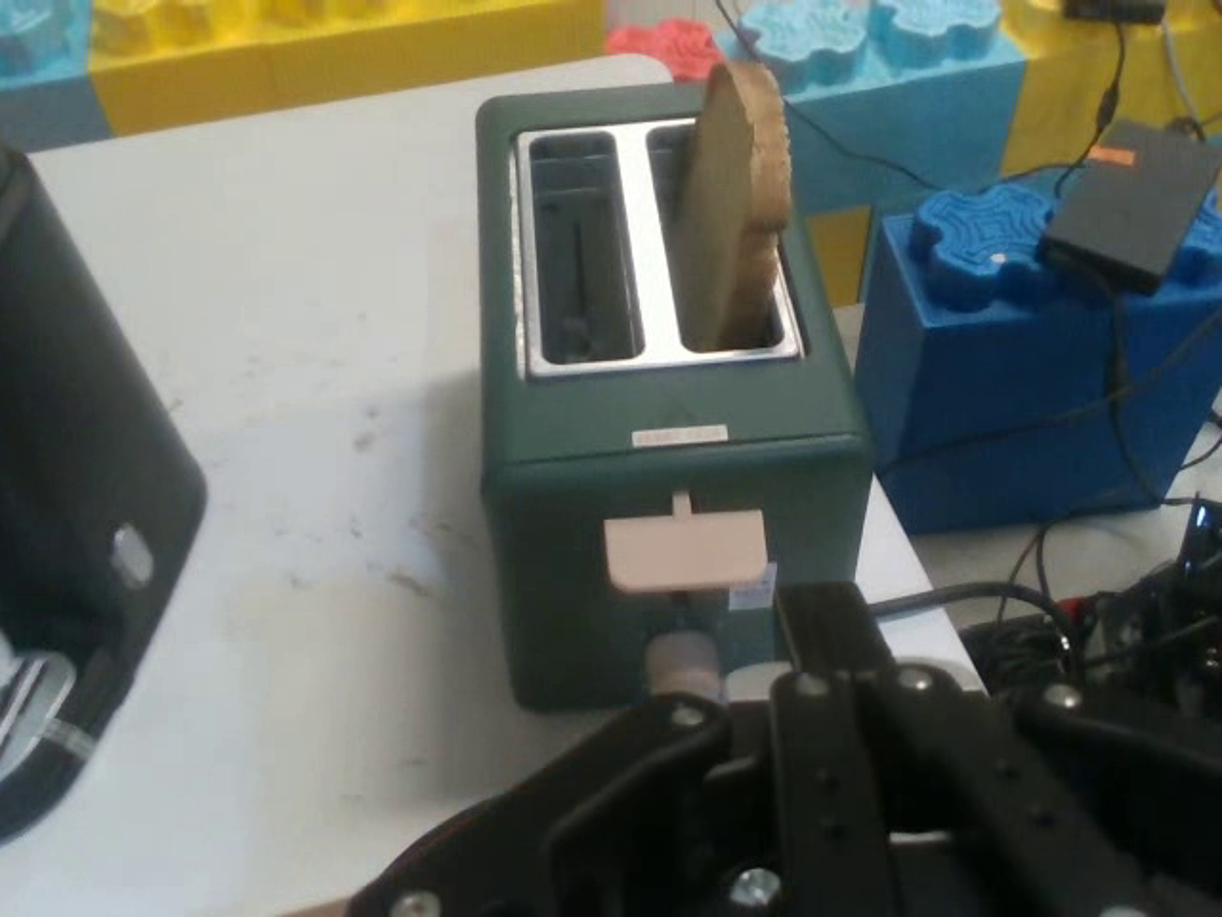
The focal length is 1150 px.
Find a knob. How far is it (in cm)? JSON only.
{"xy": [686, 667], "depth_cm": 42.1}
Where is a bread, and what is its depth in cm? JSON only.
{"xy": [736, 201], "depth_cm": 39.8}
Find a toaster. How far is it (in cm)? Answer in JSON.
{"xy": [659, 467], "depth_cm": 35.5}
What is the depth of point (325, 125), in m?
0.751
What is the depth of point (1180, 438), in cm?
111.3
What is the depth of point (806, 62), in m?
1.196
